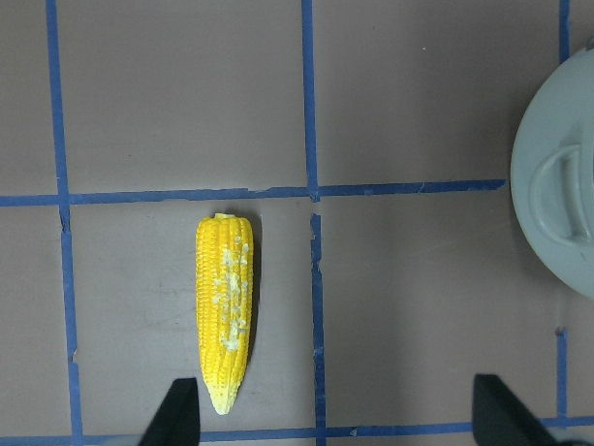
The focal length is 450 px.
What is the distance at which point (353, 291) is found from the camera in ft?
1.424

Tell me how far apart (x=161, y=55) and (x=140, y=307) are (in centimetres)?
23.9

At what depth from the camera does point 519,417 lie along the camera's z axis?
118mm

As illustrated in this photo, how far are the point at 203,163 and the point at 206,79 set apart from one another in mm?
79

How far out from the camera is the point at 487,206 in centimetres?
43.1

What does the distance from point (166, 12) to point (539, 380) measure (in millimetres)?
503

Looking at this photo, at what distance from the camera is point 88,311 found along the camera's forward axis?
0.433m

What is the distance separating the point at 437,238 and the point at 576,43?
22.6 centimetres

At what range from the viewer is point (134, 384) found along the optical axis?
0.437 meters

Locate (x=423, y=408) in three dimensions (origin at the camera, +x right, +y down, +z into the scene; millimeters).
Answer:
(125, 183, 441)

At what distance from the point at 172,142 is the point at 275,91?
0.108 meters

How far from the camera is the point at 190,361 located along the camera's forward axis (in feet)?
1.435

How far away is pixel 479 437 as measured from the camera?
0.140 m

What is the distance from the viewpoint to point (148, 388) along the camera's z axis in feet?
1.437

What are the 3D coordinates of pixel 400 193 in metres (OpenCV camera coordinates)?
(0.099, -0.028, 0.429)

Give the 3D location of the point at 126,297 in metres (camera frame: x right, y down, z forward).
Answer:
(-0.164, 0.071, 0.433)

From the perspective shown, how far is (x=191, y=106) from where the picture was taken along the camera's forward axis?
1.388 ft

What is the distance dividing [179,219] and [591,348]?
1.382ft
